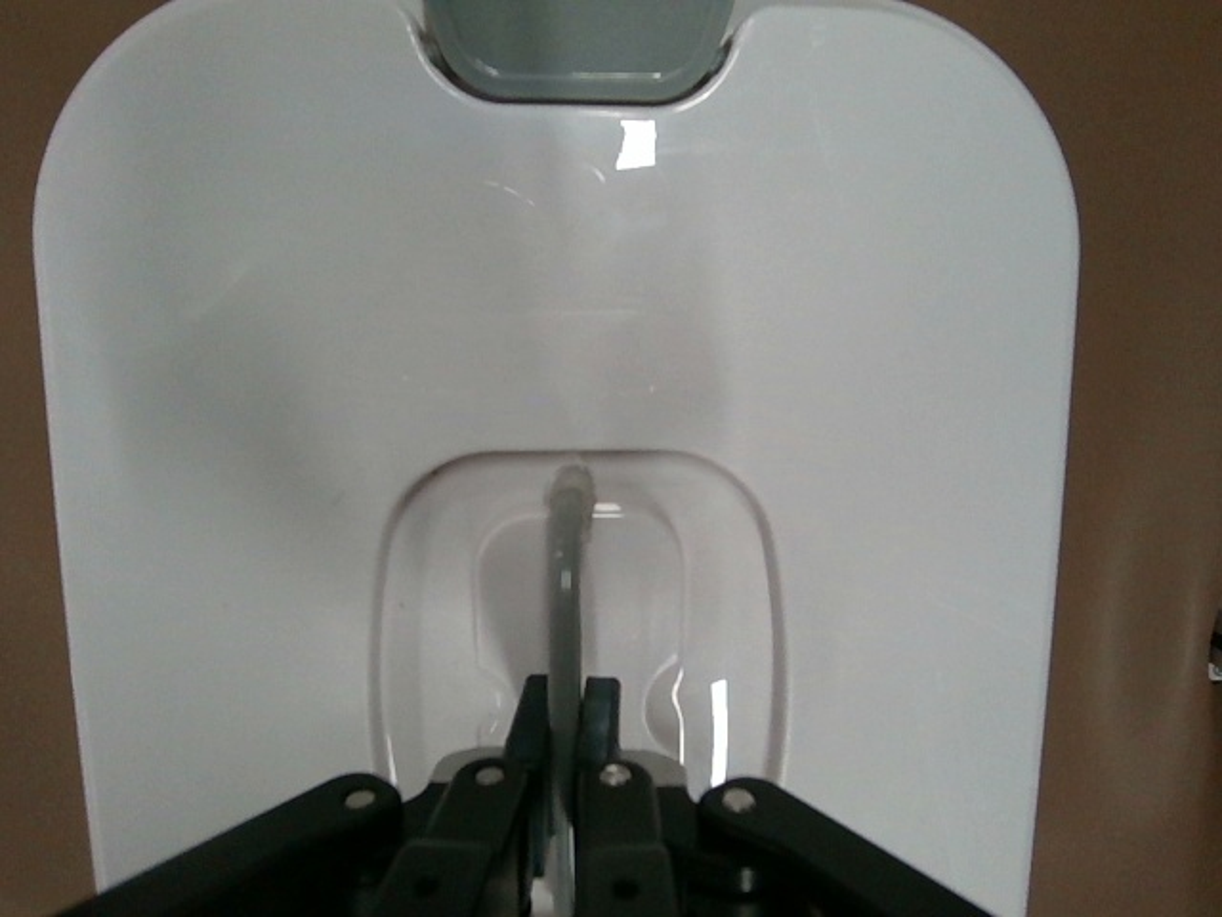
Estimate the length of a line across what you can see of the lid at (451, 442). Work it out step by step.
Real size ≈ 22.6 cm
Endpoints: (50, 429), (1066, 462)
Size in pixels = √((1066 − 50)² + (462 − 429)²) = 1017 px
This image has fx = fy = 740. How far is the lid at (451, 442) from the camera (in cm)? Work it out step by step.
Depth = focal length × real size / size in pixels = 740 × 22.6 / 1017 = 16.4 cm
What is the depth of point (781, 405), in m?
0.164
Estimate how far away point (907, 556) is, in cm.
17.0
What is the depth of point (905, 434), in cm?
16.6
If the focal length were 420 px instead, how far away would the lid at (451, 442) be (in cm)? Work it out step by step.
Depth = focal length × real size / size in pixels = 420 × 22.6 / 1017 = 9.3 cm
